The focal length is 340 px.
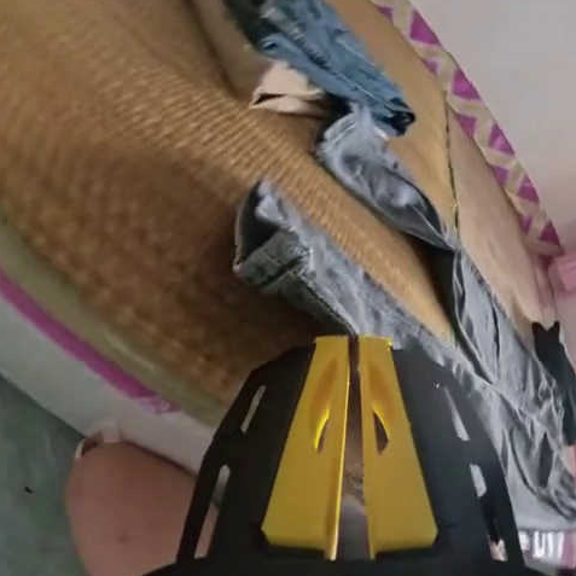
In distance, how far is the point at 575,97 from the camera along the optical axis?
1914 millimetres

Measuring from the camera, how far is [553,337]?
127.4cm

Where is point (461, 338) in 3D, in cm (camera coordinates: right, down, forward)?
(39.1, 10.9, 69.2)

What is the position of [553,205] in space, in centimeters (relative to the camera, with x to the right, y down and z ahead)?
(250.6, -90.1, 259.5)

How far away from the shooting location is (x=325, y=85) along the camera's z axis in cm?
62.6

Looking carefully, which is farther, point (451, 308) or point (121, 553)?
point (451, 308)

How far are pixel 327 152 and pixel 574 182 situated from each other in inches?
124.62

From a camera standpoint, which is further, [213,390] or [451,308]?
[451,308]

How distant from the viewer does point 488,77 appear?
7.132 ft

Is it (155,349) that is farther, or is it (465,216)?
(465,216)

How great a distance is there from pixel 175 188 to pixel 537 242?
3.67 m

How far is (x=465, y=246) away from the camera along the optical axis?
3.313ft

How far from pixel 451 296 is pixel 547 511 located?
0.88m

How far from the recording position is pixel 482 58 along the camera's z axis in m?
2.10

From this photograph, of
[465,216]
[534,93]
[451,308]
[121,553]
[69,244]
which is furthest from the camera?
[534,93]

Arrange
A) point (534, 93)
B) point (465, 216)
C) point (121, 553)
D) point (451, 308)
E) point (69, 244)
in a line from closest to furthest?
point (69, 244) → point (121, 553) → point (451, 308) → point (465, 216) → point (534, 93)

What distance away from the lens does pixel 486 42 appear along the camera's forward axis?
6.559ft

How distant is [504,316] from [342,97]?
78.0cm

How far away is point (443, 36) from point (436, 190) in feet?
6.95

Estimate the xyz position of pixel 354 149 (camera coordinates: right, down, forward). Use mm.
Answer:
(135, -310, 716)

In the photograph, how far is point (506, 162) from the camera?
2.55 m

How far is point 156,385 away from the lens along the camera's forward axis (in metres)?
0.34

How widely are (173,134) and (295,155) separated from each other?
0.769ft
